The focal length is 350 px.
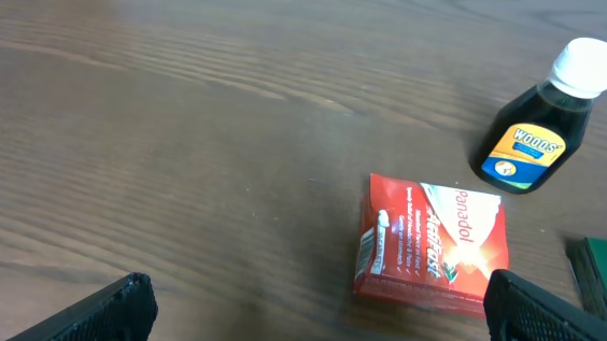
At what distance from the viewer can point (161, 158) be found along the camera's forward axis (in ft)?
0.891

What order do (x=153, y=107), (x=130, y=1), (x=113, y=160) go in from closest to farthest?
1. (x=113, y=160)
2. (x=153, y=107)
3. (x=130, y=1)

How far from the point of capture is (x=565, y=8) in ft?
1.448

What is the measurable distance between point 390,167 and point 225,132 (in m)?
0.136

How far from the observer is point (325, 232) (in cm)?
23.6

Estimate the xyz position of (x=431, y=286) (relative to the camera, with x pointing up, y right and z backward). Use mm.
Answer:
(-62, 68, -185)

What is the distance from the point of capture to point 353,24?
39.8 cm

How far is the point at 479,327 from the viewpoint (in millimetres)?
83

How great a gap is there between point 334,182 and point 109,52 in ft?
0.882

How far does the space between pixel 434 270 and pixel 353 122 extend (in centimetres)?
15.1

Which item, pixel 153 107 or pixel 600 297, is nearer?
pixel 600 297

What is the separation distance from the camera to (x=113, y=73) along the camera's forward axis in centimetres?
33.2

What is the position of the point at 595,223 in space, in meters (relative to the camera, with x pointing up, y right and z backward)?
(-0.038, 0.211, -0.246)

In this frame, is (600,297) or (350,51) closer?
(600,297)

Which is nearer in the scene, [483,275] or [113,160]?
[483,275]

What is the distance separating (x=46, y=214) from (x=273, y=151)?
0.163 meters

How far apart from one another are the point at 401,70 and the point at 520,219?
0.180 m

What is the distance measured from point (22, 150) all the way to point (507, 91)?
42.6 cm

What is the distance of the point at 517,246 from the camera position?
233 mm

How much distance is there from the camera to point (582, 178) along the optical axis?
27.0 cm

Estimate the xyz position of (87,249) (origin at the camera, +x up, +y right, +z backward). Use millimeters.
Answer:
(-50, -138, -226)

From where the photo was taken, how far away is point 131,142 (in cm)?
28.1

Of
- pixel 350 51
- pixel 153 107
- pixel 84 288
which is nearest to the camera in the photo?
pixel 84 288
